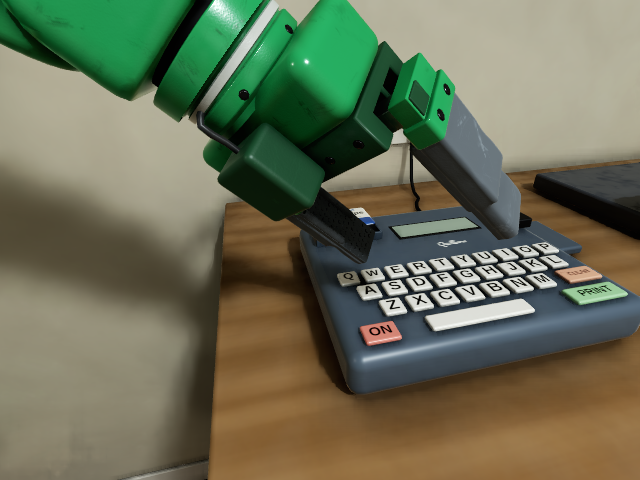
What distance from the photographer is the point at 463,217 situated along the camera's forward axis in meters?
0.437

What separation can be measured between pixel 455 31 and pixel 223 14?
24.21 inches

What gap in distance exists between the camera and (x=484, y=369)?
29.1 centimetres

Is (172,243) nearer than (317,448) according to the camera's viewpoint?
No

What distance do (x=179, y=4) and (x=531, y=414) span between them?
32.3cm

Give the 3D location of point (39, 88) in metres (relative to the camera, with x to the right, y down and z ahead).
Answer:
(-0.414, -0.224, 0.502)

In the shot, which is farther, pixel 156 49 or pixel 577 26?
pixel 577 26

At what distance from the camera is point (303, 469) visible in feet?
0.738

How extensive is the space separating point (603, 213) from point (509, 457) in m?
0.459

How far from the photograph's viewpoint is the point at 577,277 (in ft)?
1.016

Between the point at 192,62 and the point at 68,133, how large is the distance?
556 mm

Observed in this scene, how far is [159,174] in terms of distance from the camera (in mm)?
594

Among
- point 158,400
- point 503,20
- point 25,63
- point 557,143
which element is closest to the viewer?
point 25,63

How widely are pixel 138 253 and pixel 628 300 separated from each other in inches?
27.99

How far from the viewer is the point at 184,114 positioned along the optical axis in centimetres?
14.3

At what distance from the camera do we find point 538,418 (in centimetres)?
25.1

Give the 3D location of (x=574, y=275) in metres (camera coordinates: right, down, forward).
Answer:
(0.234, 0.033, 0.313)

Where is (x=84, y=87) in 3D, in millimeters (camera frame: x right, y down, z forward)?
(-355, -230, 513)

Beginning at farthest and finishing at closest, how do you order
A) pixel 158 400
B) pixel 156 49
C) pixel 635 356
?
pixel 158 400, pixel 635 356, pixel 156 49

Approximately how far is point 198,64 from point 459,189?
0.382ft

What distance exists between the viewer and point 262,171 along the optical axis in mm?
134

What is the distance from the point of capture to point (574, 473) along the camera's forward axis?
0.715ft

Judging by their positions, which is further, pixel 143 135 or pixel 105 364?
pixel 105 364
